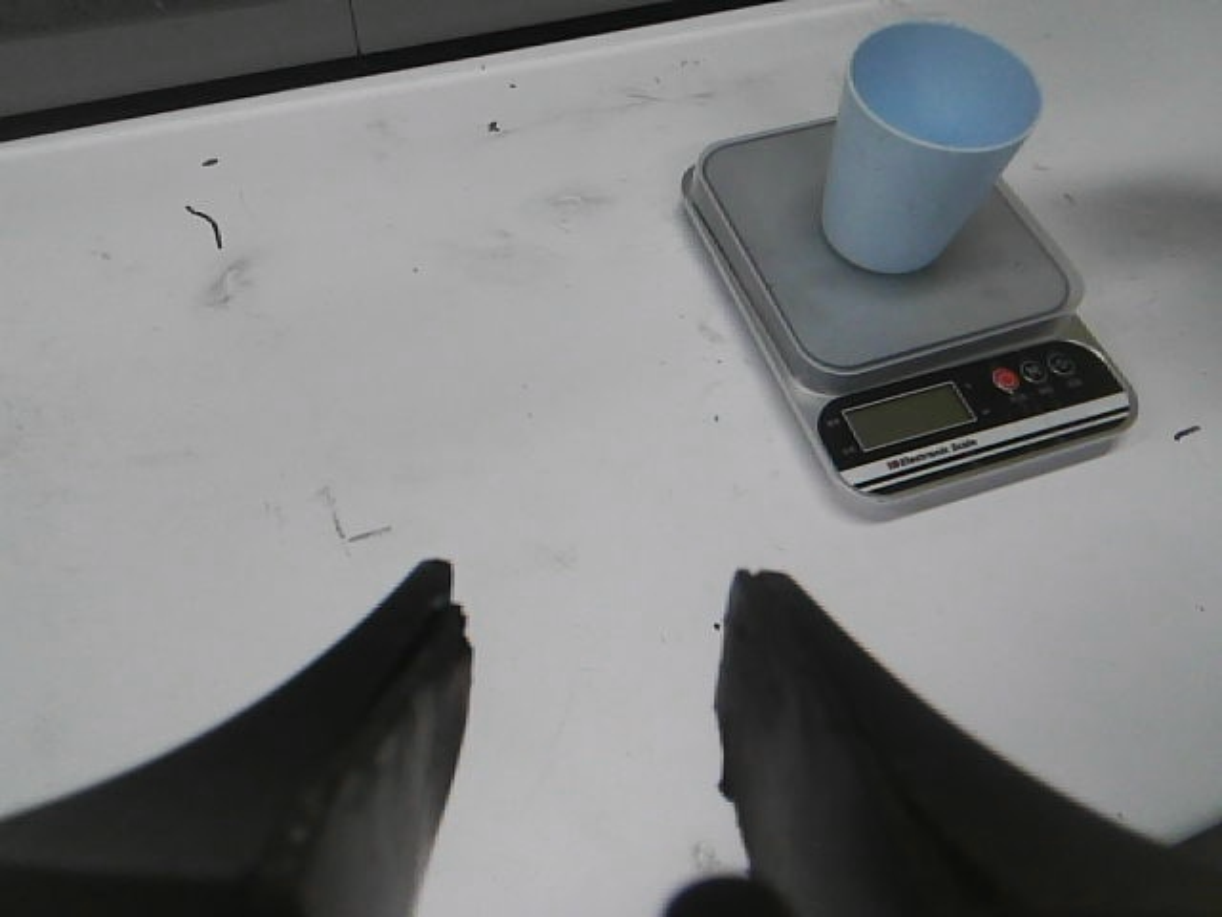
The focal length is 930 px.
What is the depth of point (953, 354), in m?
0.407
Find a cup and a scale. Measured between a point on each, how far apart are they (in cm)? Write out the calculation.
Cup: pixel (940, 104), depth ≈ 39.6 cm
Scale: pixel (940, 383), depth ≈ 40.7 cm
Gap across the image ≈ 11.7 cm
Depth gap = 40.7 − 39.6 = 1.1 cm
Total distance = √(gap across the image² + depth gap²) = √(11.7² + 1.1²) = 11.8 cm
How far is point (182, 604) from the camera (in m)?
0.356
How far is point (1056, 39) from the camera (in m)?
0.584
